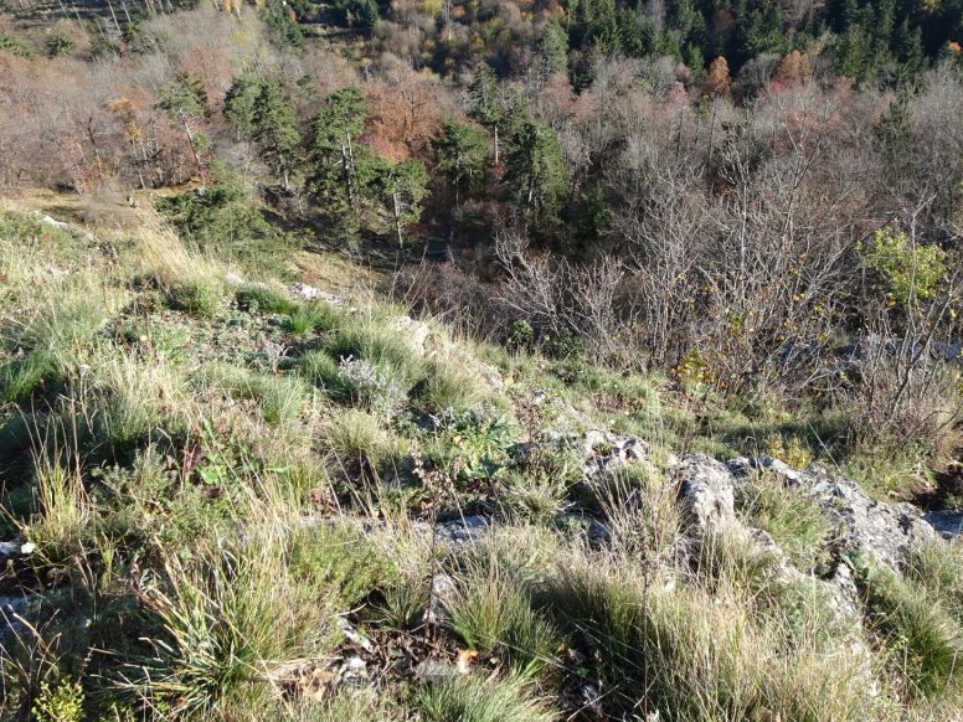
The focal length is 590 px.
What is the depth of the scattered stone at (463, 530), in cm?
320.9
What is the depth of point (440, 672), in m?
2.191
